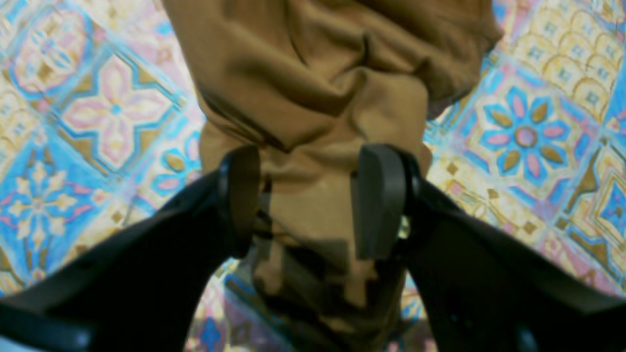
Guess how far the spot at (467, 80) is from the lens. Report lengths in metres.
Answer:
roughly 0.189 metres
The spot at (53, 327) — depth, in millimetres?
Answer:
roughly 39 millimetres
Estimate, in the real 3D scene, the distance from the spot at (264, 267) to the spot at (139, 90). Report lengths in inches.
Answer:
roughly 6.6 inches
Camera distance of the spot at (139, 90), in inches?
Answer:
roughly 8.2 inches
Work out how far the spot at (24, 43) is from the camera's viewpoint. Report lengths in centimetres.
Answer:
roughly 21.7 centimetres
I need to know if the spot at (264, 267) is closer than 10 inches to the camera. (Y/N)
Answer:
Y
